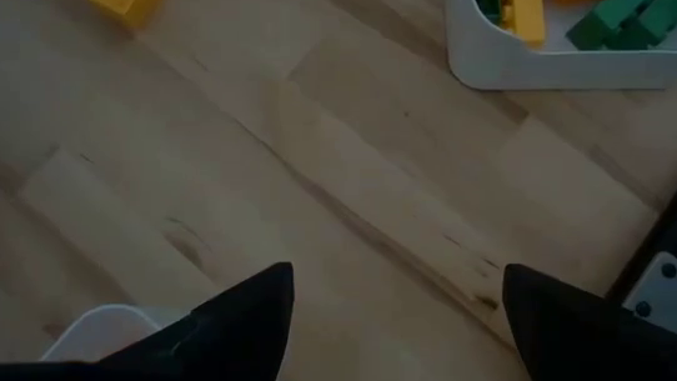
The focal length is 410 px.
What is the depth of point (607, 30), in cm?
26.7
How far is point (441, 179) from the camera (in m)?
0.28
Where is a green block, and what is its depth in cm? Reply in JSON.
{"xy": [647, 29], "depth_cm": 26.4}
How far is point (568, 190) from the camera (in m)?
0.28
